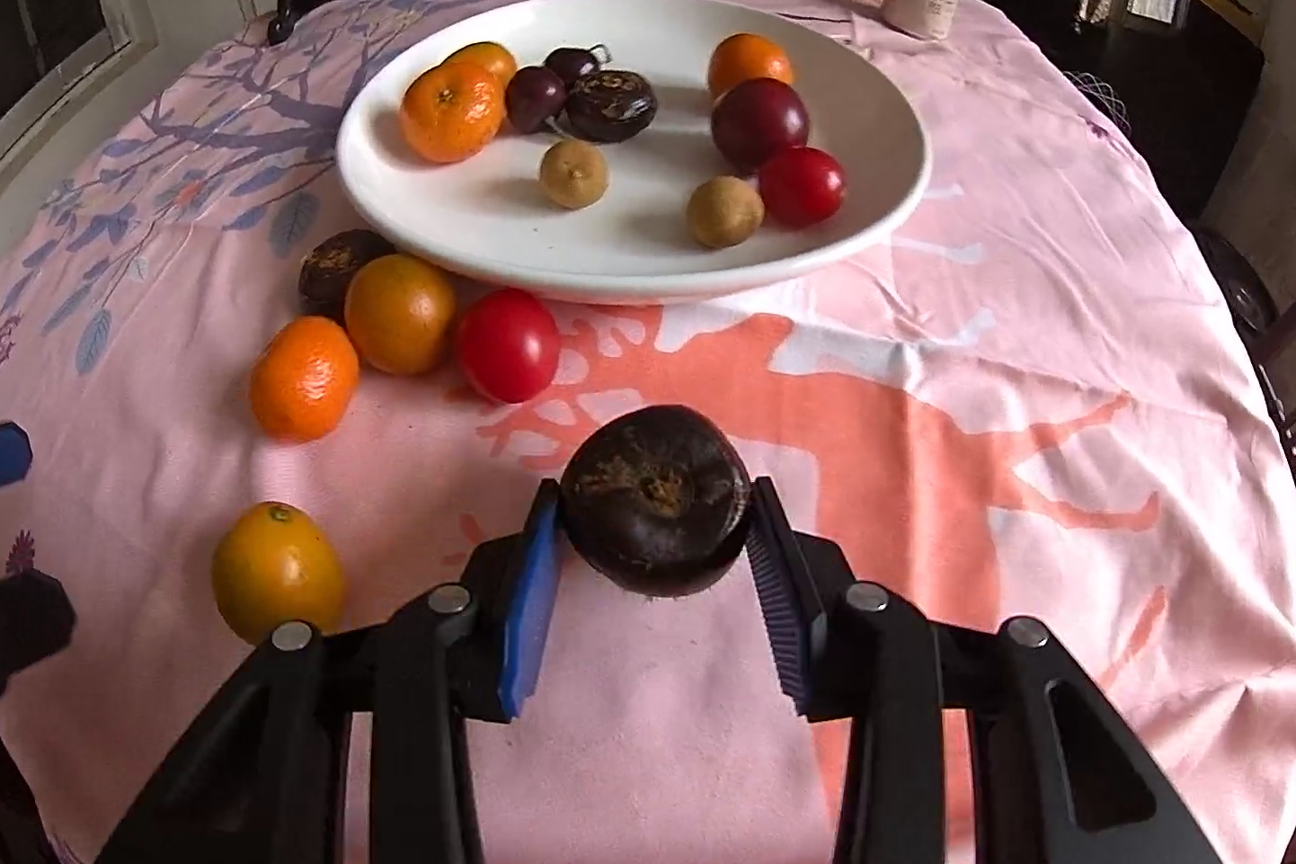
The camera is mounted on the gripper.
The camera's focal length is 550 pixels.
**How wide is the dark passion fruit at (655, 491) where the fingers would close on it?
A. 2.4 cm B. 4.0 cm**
B.

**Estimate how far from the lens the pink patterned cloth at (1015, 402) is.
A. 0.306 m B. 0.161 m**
B.

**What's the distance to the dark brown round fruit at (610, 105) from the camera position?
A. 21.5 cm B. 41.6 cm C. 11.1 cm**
A.

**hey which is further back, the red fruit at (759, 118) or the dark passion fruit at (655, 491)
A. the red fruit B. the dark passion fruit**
A.

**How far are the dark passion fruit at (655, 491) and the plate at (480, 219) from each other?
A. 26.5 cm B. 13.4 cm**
B.

